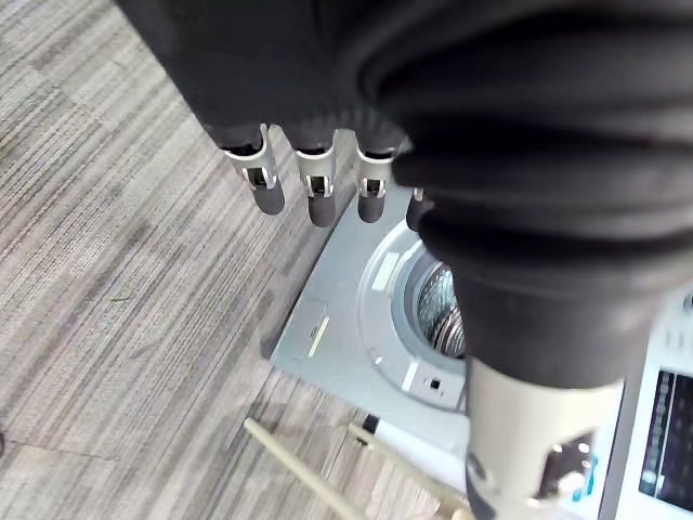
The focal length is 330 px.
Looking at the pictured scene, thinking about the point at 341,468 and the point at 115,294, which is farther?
the point at 341,468

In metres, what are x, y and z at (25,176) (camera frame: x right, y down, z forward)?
(-0.462, -0.135, 0.452)

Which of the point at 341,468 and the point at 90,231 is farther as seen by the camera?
the point at 341,468

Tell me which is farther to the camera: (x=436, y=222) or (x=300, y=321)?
(x=300, y=321)

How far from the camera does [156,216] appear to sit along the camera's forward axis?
57.7cm

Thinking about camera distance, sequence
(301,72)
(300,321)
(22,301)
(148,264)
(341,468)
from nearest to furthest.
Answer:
(301,72), (22,301), (148,264), (300,321), (341,468)

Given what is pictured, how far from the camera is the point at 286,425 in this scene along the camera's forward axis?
856mm

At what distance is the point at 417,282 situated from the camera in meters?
0.621

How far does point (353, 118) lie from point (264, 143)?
0.055m

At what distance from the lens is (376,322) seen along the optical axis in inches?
24.60

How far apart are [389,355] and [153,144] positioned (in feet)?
1.800

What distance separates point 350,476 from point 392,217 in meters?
0.889

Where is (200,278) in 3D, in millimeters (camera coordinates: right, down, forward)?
(-304, 14, 647)

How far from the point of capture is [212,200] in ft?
2.116

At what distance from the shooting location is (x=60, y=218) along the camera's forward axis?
0.484 meters

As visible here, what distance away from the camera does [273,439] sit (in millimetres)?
699

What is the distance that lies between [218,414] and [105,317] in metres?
0.313

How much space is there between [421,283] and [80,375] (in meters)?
0.593

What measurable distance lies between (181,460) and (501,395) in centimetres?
79.5

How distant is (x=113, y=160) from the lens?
0.522 m

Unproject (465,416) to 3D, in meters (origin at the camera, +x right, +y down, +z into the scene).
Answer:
(0.157, 0.205, 0.462)

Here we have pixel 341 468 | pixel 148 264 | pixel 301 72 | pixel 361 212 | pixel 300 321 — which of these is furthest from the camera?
pixel 341 468

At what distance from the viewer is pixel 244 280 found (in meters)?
0.714
